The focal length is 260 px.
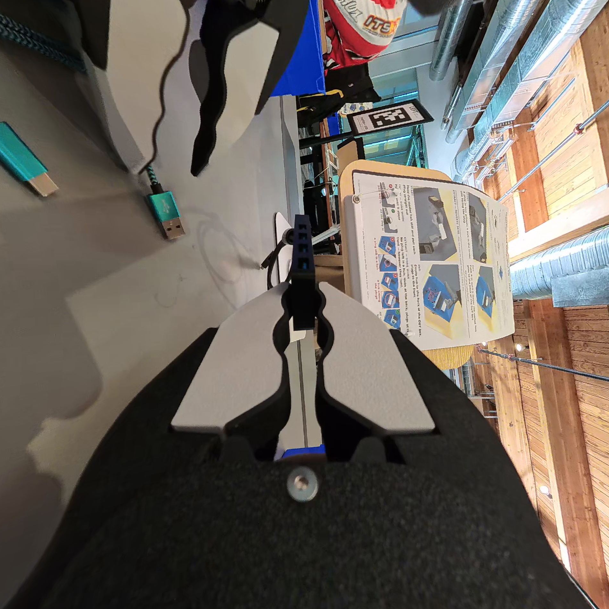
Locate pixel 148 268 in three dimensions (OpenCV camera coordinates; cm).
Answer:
(-9.6, -2.3, 16.1)

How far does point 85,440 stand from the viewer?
116 mm

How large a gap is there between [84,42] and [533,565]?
19.4cm

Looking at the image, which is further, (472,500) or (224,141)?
(224,141)

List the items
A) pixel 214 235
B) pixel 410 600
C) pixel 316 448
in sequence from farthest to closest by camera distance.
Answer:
pixel 316 448 → pixel 214 235 → pixel 410 600

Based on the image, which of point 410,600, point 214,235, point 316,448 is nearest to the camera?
point 410,600

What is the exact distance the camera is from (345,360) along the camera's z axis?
8.1cm

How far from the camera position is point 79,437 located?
0.114 m

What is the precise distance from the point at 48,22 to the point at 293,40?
11.2cm

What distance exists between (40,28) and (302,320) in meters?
0.173

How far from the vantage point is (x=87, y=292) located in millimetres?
123

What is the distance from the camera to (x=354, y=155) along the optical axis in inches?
102.54

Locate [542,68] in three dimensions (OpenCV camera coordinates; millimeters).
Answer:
(2524, -2505, 2740)

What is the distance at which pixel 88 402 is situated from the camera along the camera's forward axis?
119mm

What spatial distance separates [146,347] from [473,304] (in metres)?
0.493

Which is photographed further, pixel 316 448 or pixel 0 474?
pixel 316 448

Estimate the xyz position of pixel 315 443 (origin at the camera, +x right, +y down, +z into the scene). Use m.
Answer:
(0.024, 0.306, 0.570)

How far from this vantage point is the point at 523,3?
8.856 ft

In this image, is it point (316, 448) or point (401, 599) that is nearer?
point (401, 599)

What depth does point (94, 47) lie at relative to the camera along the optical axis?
0.315 ft

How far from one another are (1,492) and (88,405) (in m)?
0.035

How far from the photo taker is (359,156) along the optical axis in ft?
8.409

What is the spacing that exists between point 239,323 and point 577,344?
4.692 meters
